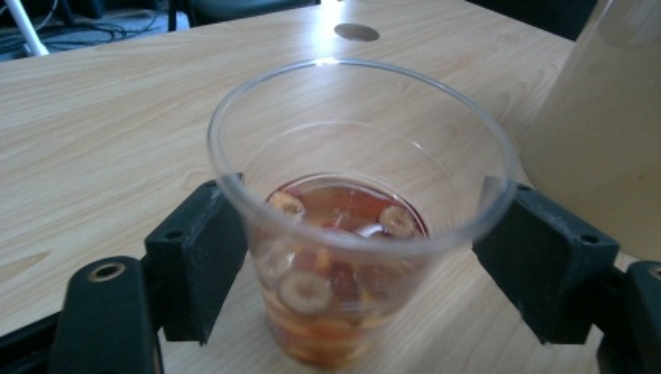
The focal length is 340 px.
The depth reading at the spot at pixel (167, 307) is 70mm.
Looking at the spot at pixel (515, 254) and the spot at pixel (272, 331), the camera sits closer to the spot at pixel (515, 254).
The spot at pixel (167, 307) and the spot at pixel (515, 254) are 83mm apart.
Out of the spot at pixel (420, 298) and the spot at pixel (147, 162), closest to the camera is the spot at pixel (420, 298).
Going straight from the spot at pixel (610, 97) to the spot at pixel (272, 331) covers 197mm.
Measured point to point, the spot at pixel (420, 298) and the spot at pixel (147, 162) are 164mm apart.
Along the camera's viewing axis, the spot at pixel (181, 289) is 69mm out.
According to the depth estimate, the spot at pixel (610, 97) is 169mm from the camera.
